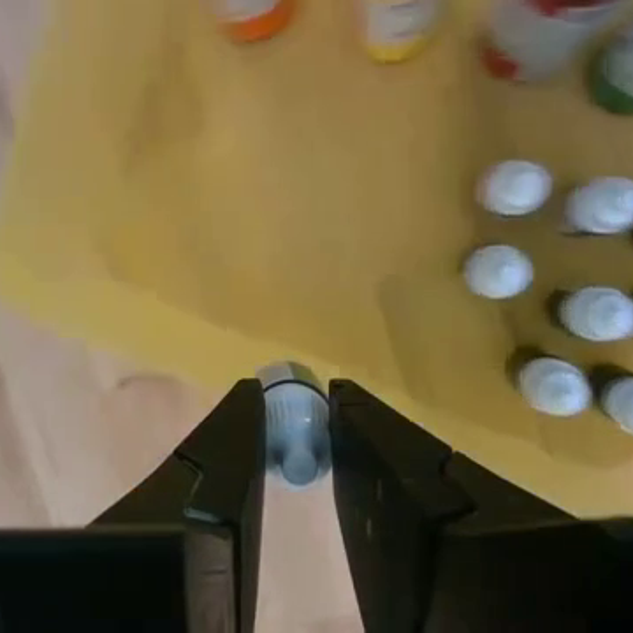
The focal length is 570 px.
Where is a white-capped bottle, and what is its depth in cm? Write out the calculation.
Position in the image: (607, 317)
Opposite edges: (600, 285), (600, 341)
Size in pixels = 341 - 285 = 56 px
True size ≈ 1.8 cm
Distance from the camera = focal length * true size / size in pixels = 570 * 1.8 / 56 = 18.3 cm
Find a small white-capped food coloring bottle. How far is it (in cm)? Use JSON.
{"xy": [292, 428], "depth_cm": 10.0}
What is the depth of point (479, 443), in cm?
22.7
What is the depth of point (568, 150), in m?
0.210
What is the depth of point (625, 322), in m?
0.171
